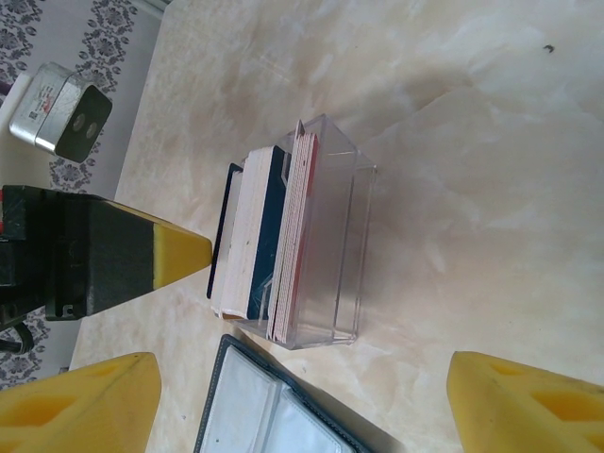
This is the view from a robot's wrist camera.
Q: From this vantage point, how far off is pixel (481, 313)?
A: 15.9 cm.
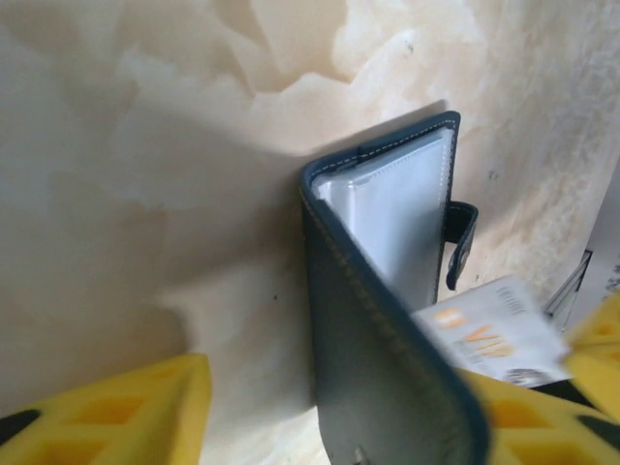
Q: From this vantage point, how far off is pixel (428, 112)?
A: 14.3 cm.
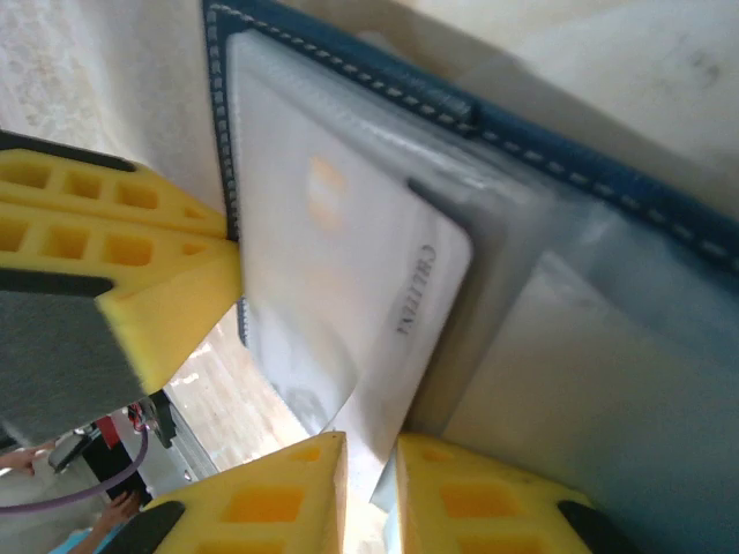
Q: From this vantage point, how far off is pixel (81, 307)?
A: 8.7 cm.
